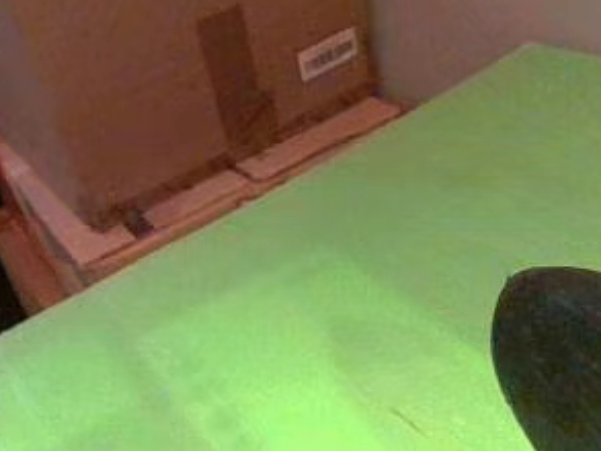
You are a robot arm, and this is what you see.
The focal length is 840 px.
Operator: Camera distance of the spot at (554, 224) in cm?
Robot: approx. 46.9 cm
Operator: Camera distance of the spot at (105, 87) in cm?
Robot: approx. 64.6 cm
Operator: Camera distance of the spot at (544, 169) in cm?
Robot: approx. 51.3 cm
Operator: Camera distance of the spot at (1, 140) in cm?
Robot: approx. 84.9 cm
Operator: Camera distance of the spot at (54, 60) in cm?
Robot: approx. 61.2 cm
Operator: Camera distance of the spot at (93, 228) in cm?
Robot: approx. 70.2 cm
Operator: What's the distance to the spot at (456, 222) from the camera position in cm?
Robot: approx. 48.3 cm
